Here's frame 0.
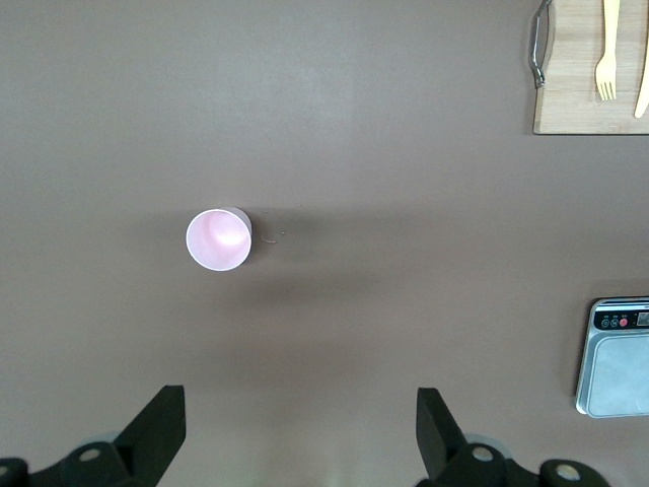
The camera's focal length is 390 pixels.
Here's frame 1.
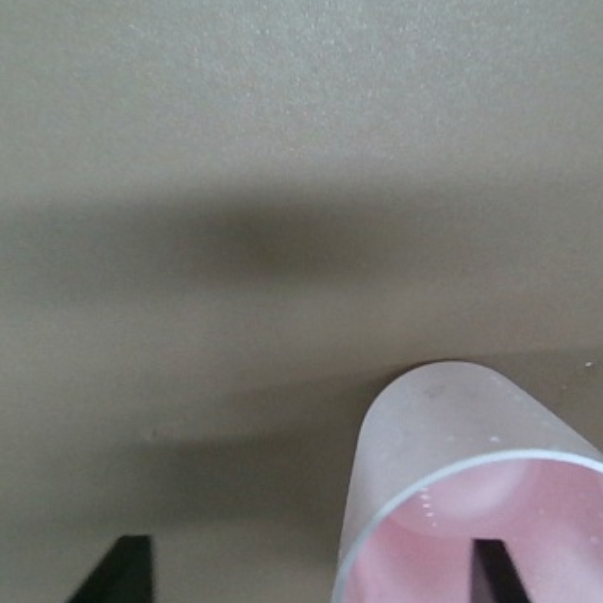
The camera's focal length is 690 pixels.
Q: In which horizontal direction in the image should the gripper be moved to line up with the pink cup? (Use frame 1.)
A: Right
